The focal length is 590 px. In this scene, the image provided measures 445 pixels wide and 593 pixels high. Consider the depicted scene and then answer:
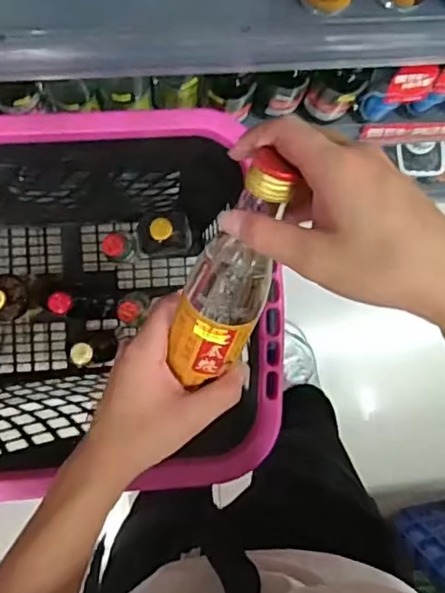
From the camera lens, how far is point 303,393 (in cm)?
121.5

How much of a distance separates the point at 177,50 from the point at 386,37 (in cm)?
20.8

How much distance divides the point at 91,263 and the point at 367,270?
0.786m

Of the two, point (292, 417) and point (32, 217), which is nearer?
point (32, 217)

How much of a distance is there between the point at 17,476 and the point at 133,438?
29.4 cm

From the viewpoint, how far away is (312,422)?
1.131 m

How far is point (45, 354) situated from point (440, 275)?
33.66 inches

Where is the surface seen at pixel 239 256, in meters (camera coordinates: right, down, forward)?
(0.010, -0.025, 0.364)

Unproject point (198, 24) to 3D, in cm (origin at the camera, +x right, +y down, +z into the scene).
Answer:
(-2.2, -24.9, 53.1)

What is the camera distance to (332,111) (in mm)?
814

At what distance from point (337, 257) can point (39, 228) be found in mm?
803

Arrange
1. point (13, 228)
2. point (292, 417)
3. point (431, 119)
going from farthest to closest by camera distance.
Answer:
point (292, 417)
point (13, 228)
point (431, 119)

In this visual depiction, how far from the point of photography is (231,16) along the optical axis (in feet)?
1.742

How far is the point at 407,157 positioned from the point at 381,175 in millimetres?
779

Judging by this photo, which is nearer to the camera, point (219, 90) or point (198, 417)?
point (198, 417)

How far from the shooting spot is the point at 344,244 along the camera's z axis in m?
0.298

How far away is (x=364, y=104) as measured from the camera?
0.794m

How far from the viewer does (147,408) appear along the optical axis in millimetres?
402

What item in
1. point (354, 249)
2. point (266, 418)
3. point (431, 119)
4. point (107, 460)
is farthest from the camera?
point (431, 119)

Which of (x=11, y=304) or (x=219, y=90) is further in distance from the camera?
(x=11, y=304)

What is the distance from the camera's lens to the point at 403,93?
714 millimetres

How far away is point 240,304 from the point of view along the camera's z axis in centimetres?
37.2

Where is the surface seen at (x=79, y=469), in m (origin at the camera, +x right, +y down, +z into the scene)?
(-0.095, 0.115, 0.404)
